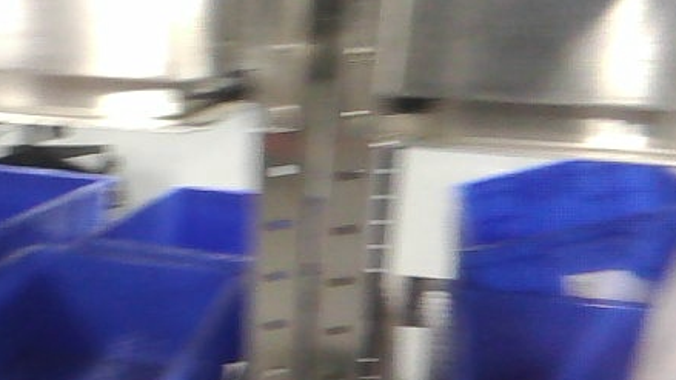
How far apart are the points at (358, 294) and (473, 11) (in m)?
0.297
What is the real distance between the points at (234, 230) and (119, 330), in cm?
48.9
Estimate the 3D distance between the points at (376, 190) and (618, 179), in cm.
88.6
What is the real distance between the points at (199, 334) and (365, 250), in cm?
54.9
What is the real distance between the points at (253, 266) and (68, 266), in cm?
29.8
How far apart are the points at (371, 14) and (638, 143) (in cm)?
21.6
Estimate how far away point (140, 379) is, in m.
1.108
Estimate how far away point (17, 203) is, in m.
1.739
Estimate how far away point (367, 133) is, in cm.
61.4
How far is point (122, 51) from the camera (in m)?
0.499
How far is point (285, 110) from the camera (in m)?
0.619
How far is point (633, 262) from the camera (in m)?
0.986
